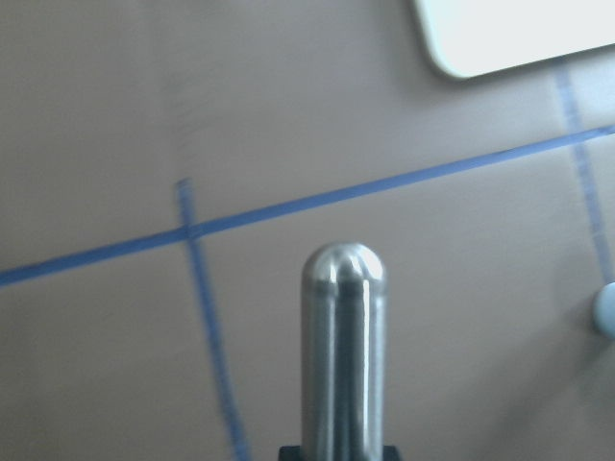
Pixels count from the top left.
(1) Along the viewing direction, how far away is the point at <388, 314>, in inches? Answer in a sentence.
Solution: From the lens, the point at <388, 314> is about 14.6 inches away.
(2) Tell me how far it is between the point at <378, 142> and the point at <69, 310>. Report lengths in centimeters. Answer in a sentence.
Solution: The actual distance between the point at <378, 142> and the point at <69, 310> is close to 26.6 centimeters.
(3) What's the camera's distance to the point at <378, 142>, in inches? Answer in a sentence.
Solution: The depth of the point at <378, 142> is 14.9 inches.
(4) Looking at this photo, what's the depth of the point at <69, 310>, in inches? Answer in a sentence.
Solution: The distance between the lens and the point at <69, 310> is 11.7 inches.
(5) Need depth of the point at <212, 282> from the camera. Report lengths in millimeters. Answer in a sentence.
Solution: The depth of the point at <212, 282> is 327 millimeters.
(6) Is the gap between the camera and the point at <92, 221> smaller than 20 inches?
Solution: Yep
